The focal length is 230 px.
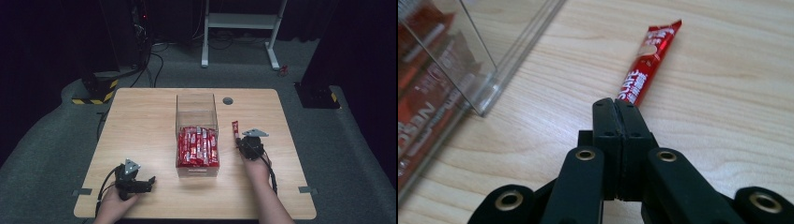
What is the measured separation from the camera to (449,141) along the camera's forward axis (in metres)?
0.14

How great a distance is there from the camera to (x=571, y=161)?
0.07m

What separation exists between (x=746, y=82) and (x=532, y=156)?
152 millimetres

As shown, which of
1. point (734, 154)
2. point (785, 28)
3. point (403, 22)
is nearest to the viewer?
point (403, 22)

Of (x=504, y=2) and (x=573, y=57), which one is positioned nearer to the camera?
(x=573, y=57)

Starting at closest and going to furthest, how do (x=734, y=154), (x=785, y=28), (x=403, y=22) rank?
(x=403, y=22), (x=734, y=154), (x=785, y=28)

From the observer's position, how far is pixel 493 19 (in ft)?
0.65

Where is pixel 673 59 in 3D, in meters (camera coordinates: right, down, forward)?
(0.058, -0.039, 0.174)

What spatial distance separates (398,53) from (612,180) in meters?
0.10

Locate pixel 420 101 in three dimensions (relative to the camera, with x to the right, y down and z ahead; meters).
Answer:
(-0.085, -0.005, 0.110)

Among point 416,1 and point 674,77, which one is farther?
point 674,77

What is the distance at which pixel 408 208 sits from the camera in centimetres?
11.9

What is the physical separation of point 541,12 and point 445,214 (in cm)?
16.5

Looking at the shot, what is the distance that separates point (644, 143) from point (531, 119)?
0.09 meters

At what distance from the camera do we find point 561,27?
19.5cm

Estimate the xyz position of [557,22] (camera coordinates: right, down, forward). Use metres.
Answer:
(-0.034, -0.076, 0.198)

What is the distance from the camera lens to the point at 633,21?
0.20 m

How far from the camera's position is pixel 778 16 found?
0.656 ft

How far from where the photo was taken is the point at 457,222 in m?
0.12

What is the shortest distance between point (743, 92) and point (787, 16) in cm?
10.3

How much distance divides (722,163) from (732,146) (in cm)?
1.3

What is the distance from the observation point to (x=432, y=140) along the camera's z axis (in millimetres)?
124

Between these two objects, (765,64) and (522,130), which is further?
(765,64)
